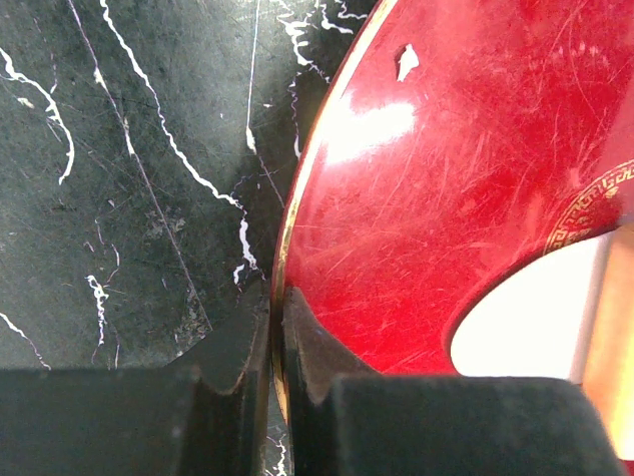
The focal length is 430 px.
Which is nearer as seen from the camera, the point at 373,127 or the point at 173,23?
the point at 173,23

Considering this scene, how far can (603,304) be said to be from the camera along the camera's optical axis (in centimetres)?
18.9

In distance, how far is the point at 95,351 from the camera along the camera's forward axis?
14.0cm

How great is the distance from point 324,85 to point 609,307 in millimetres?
151

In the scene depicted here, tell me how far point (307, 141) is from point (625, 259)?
0.451ft

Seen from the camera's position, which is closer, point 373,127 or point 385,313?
point 373,127

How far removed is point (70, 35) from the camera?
0.099 m

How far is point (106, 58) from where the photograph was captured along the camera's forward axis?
0.104 meters

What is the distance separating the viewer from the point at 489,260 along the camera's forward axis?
17.0cm

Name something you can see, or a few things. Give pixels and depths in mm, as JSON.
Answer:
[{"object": "dough", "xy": [522, 323], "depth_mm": 191}]

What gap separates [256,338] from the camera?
0.094 metres

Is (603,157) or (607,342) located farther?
(607,342)

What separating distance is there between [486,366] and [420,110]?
0.124 meters

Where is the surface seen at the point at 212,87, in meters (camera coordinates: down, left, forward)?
(-0.040, 0.028, 0.115)

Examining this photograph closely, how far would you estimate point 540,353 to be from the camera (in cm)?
20.4

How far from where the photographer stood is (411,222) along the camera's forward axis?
15.1 cm

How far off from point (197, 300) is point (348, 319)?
55 millimetres

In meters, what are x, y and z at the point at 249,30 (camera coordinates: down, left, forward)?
(-0.054, 0.018, 0.111)
